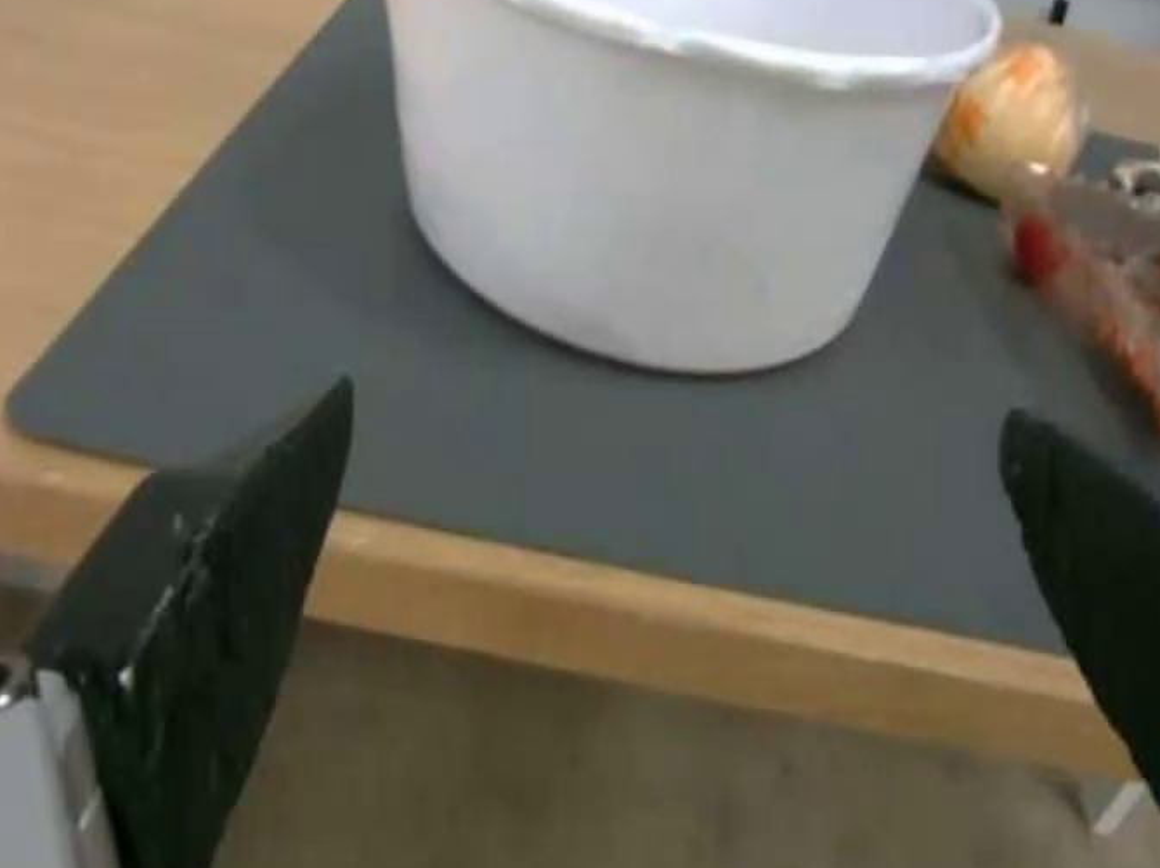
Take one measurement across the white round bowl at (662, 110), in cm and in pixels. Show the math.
True size ≈ 16.7 cm
Edges: (390, 27), (910, 187)
Apparent size = √((910 - 390)² + (187 - 27)²) = 544 px
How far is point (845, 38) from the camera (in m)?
0.36
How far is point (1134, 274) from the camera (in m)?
0.40
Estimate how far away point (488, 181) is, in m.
0.25
